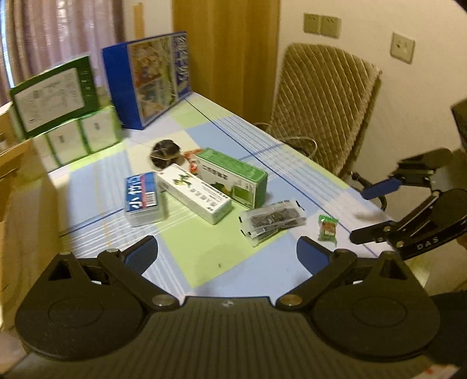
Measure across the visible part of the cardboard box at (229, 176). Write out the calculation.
Physical size ≈ 11.9 cm
Endpoints: (196, 161), (265, 193)
Size in the image = sqrt((265 - 196)^2 + (193 - 161)^2) = 76 px
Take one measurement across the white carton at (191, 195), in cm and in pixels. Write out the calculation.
Physical size ≈ 4.6 cm
Endpoints: (185, 205), (202, 180)
Size in the image = sqrt((202 - 185)^2 + (205 - 180)^2) = 30 px
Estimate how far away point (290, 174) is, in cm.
39.3
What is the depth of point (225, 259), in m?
0.265
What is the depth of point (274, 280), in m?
0.239
